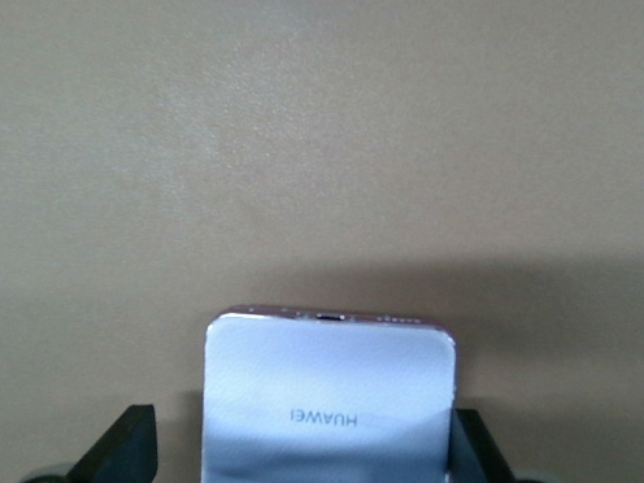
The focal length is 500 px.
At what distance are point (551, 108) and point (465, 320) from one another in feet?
0.23

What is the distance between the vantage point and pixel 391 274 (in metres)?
0.16

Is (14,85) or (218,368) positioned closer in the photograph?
(218,368)

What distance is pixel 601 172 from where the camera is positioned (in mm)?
148

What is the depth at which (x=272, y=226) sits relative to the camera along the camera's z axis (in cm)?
16.3

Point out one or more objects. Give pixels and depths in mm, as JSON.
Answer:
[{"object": "lavender-white phone", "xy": [327, 425], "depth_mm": 145}]

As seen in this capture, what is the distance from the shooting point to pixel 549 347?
0.15m

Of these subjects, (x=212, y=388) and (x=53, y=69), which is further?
(x=53, y=69)

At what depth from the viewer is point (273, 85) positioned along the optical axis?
0.16m

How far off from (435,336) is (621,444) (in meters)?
0.07

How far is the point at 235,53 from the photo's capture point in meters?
0.16

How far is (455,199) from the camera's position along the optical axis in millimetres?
154

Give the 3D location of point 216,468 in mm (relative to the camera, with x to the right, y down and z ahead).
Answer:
(-31, 67, 150)

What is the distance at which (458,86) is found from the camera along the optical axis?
6.06 inches

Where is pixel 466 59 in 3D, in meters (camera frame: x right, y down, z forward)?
(0.045, -0.057, 0.153)

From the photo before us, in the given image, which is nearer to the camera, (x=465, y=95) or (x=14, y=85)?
(x=465, y=95)

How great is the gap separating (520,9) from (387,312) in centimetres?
10.2

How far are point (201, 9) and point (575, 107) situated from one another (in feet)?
0.40
